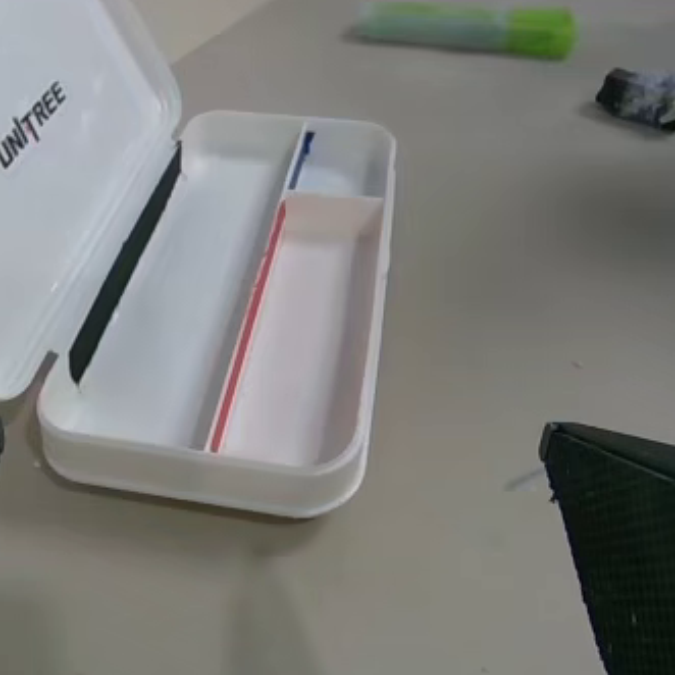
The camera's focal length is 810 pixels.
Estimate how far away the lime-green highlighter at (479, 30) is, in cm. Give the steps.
True size: about 11.8 cm
Edge pixels: (355, 25), (575, 34)
Apparent size = sqrt((575 - 355)^2 + (34 - 25)^2) = 220 px
Distance = focal length * true size / apparent size = 810 * 11.8 / 220 = 43.4 cm
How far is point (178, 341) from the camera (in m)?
0.26
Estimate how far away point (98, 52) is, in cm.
28.4
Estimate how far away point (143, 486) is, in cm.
20.7
